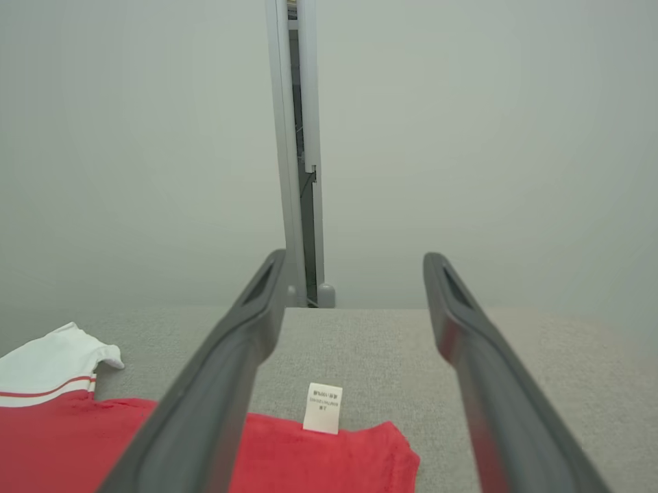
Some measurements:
What depth does the camera see pixel (303, 197) at?
(1) 461 mm
(2) 304 mm
(3) 1060 mm
(4) 699 mm
=> (4) 699 mm
Estimate how far from the lens pixel (263, 343) is.
(1) 83 mm
(2) 57 mm
(3) 175 mm
(4) 121 mm
=> (1) 83 mm
depth from camera for pixel (113, 166)
(1) 465 mm
(2) 707 mm
(3) 1075 mm
(4) 1635 mm
=> (2) 707 mm
How far away does pixel (48, 360) sit from the point where this was shot?
(1) 590 mm
(2) 1028 mm
(3) 194 mm
(4) 339 mm
=> (4) 339 mm
Taking depth into account, what's the distance between pixel (263, 343) and pixel (63, 403)?
(1) 535 mm
(2) 292 mm
=> (2) 292 mm
At what distance from the camera does pixel (148, 52) appear?
(1) 635 mm
(2) 2829 mm
(3) 1341 mm
=> (1) 635 mm
Depth of pixel (63, 403) from the viewer?
(1) 161 mm
(2) 272 mm
(3) 461 mm
=> (2) 272 mm
